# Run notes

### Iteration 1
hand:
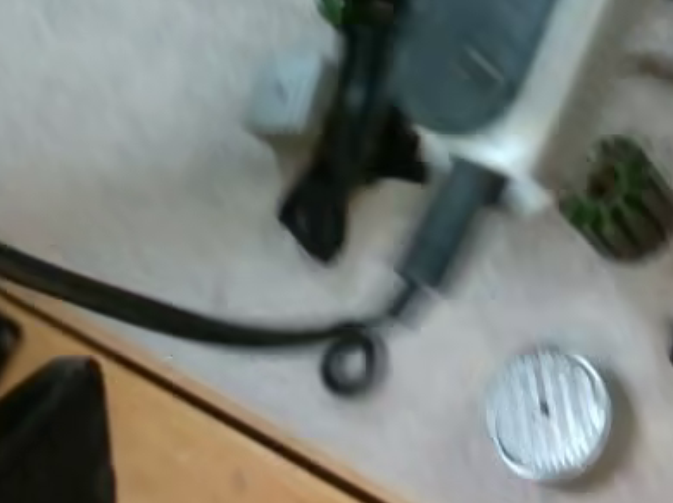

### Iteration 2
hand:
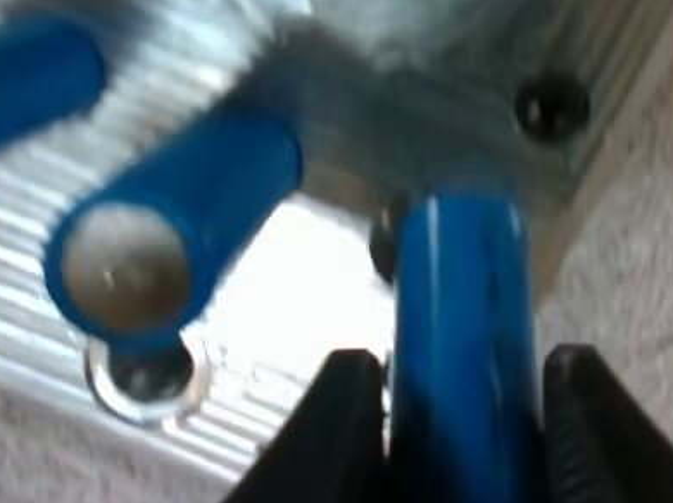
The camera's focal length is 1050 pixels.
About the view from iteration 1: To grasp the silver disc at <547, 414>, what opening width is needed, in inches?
1.9
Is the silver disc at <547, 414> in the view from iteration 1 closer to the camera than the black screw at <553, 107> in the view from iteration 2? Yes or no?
No
